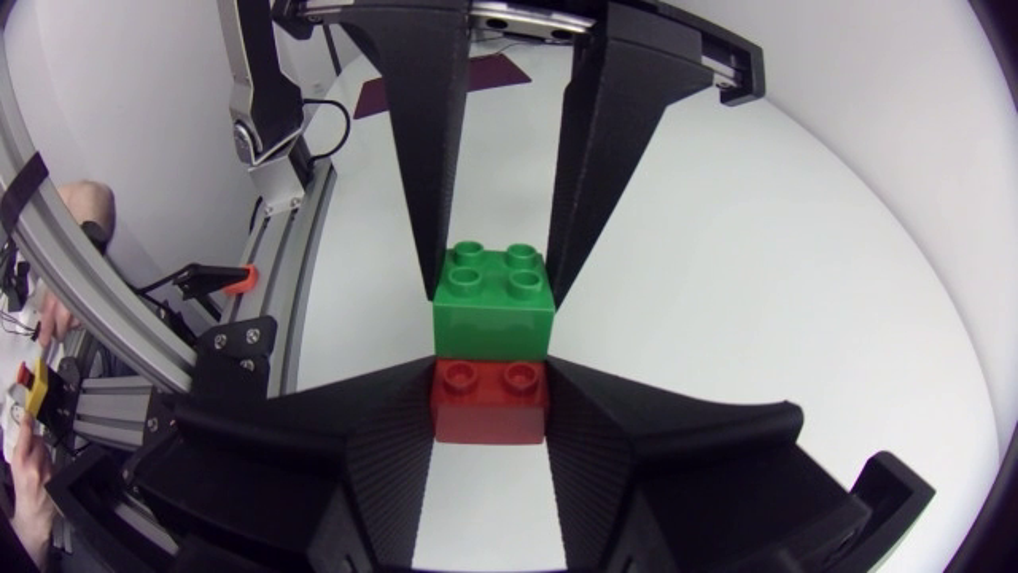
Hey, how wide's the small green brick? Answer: 3.3 cm.
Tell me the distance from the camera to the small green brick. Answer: 9.7 cm.
